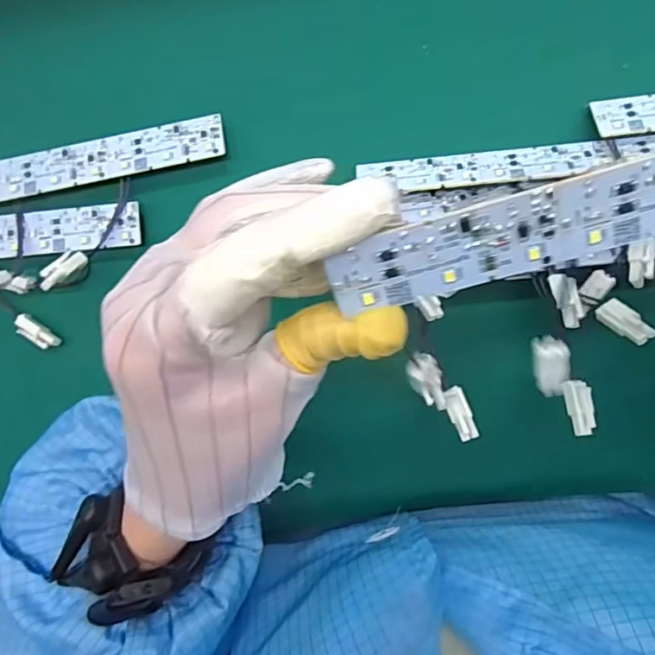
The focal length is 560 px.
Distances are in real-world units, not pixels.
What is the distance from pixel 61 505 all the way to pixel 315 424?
0.135 meters

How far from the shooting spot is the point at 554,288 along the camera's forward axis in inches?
10.27

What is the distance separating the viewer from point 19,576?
24.9 centimetres

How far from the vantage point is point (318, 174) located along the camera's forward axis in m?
0.190

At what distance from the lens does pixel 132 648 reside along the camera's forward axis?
0.229 m

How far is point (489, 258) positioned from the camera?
0.503 feet

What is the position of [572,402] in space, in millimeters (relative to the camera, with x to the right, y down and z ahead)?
(118, 35, 268)

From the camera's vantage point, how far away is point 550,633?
190mm

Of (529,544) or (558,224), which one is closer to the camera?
(558,224)

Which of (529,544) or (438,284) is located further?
(529,544)

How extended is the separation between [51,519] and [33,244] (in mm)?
150

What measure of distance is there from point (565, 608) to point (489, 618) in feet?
0.092

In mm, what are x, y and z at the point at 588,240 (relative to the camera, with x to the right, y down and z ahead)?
(72, -24, 151)

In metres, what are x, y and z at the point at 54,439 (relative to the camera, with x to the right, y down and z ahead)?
(-0.132, 0.054, 0.278)

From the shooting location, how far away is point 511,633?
0.638ft

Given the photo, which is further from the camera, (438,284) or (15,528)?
(15,528)

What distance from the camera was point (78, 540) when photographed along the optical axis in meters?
0.236

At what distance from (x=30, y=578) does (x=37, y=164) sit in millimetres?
211

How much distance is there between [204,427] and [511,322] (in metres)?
0.218

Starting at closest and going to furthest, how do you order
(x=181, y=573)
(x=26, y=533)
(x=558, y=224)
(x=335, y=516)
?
(x=558, y=224), (x=181, y=573), (x=26, y=533), (x=335, y=516)

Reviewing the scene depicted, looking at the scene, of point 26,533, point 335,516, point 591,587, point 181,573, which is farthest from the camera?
point 335,516

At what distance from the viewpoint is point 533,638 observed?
0.191 m
